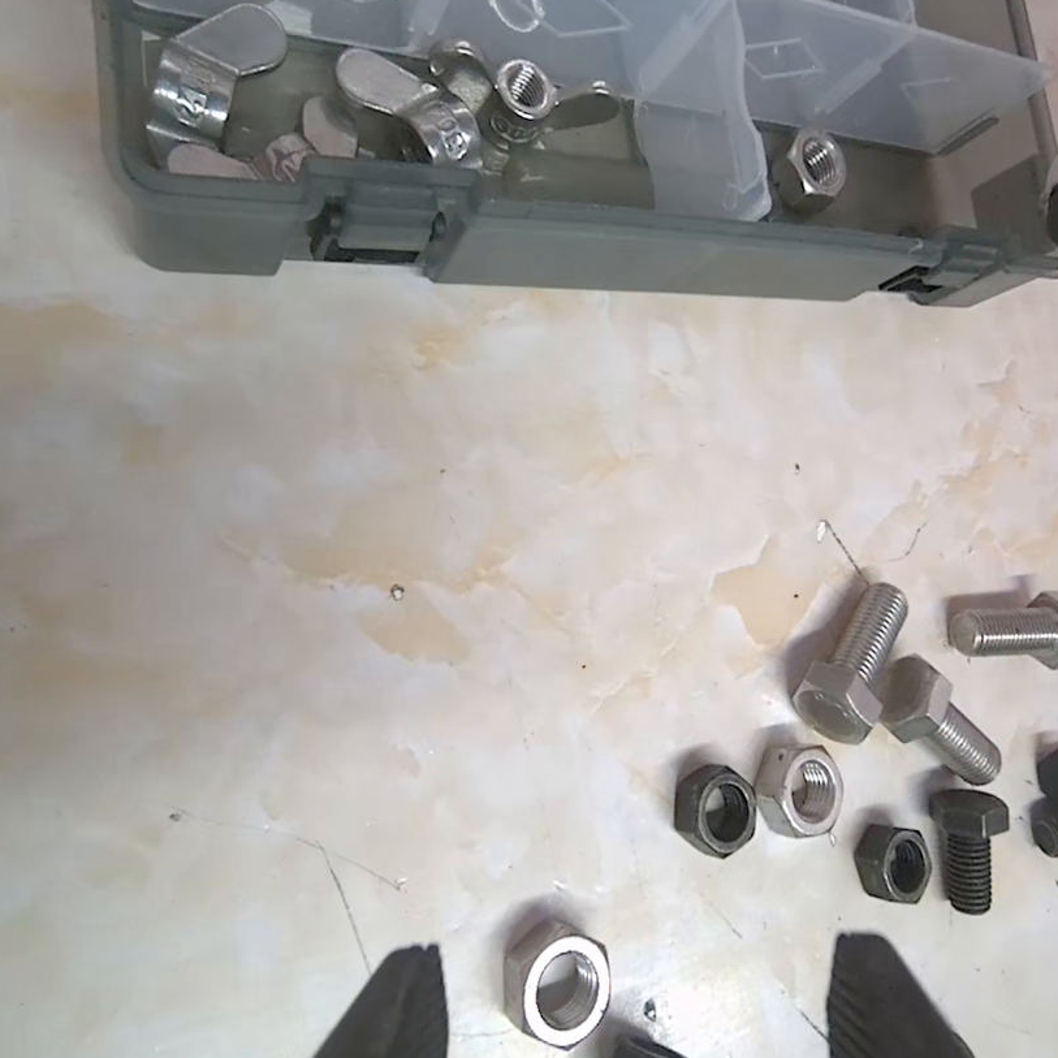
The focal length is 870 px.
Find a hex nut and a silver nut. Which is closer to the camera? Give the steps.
Hex nut: pixel (890, 856), depth ≈ 27.9 cm
Silver nut: pixel (552, 966), depth ≈ 21.7 cm
Comparison: 21.7 < 27.9
Closer to the camera: silver nut
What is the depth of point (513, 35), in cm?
24.1
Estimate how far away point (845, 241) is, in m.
0.26
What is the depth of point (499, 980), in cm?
21.7
